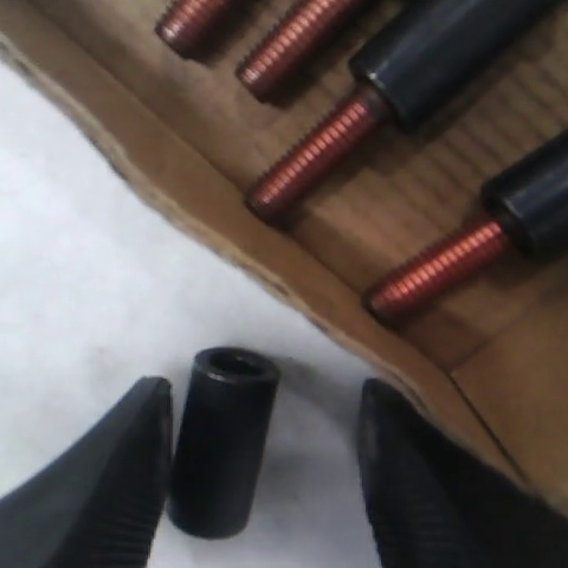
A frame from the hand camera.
How wide must the gripper open to fit around the short black sleeve near [220, 439] in inches? Tell me briefly. -> 0.7 in wide.
What's the physical length of the short black sleeve near [220, 439] in inches? Tell me briefly. -> 1.5 in, roughly.
how far is the cardboard box near [247, 266] from the short black sleeve near [220, 439] in real life
[inches] Tell me briefly. -> 1.7 in or so.
Tell me: the cardboard box near [247, 266] or the short black sleeve near [220, 439], which is nearer the camera? Tell me briefly. -> The cardboard box, I think.
